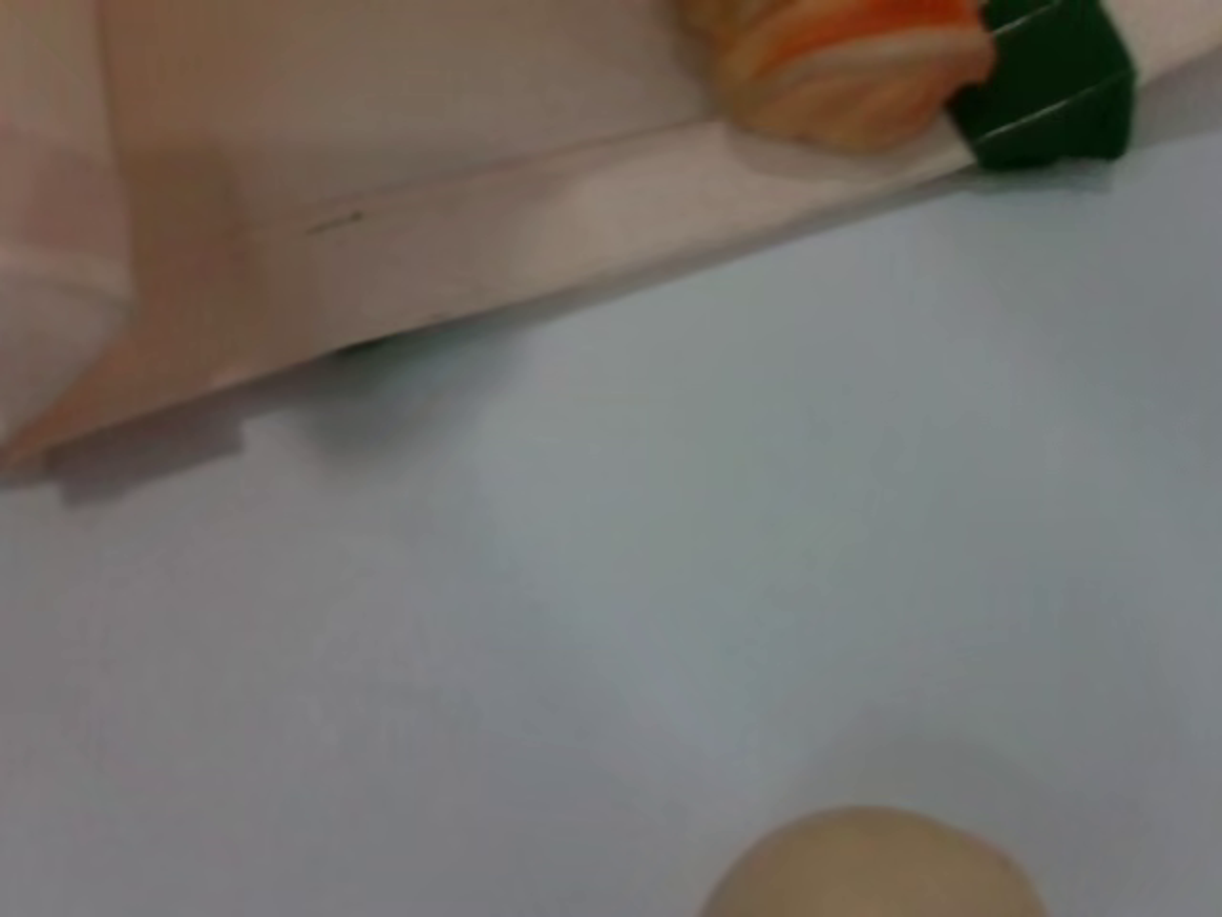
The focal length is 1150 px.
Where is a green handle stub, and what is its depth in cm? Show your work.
Pixel: (1058, 96)
Edges: (984, 85), (1135, 85)
Size in the image = 1135 − 984 = 151 px
True size ≈ 3.1 cm
Distance from the camera = focal length × true size ÷ size in the image = 1150 × 3.1 ÷ 151 = 23.6 cm
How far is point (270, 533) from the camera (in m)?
0.228
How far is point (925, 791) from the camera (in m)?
0.216
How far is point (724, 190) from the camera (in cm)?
25.6
